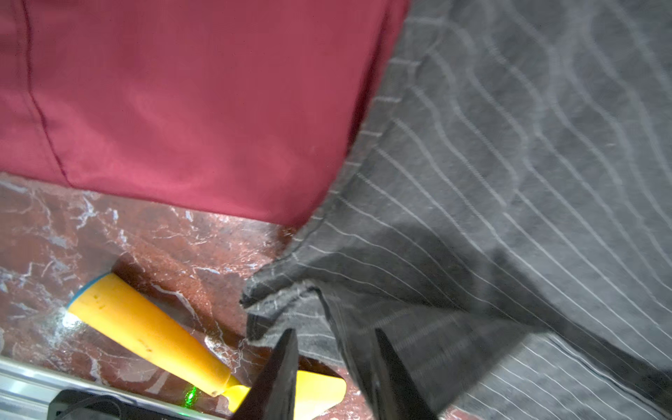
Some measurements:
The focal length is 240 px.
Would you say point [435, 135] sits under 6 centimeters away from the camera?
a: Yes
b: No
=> b: No
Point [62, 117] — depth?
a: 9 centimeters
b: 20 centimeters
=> a: 9 centimeters
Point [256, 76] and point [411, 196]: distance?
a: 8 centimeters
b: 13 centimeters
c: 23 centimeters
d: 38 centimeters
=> a: 8 centimeters
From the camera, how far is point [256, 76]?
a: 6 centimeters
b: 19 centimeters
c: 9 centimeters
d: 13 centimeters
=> c: 9 centimeters
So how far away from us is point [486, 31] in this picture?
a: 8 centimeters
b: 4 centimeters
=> a: 8 centimeters
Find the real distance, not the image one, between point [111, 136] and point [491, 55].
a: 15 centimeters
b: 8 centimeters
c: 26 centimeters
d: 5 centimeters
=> a: 15 centimeters
